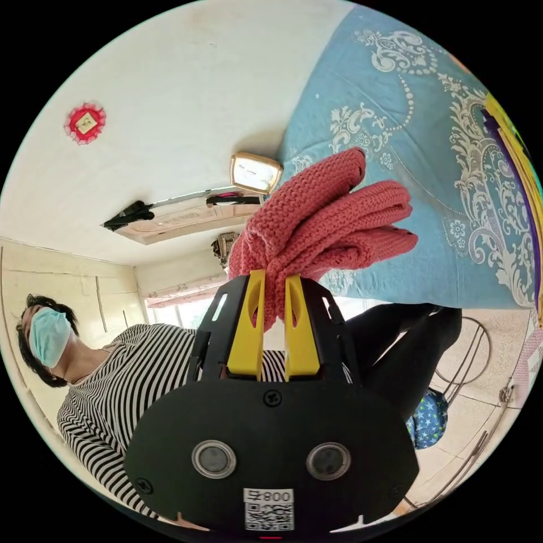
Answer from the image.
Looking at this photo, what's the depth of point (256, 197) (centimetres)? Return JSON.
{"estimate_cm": 135.1}

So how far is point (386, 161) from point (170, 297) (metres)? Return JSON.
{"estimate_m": 3.611}

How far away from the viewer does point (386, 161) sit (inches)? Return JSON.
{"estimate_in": 11.5}

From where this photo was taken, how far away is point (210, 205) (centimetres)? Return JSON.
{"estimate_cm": 129.9}

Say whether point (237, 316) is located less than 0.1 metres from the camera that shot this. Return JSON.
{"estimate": true}

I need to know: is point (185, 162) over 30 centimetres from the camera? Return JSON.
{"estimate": true}

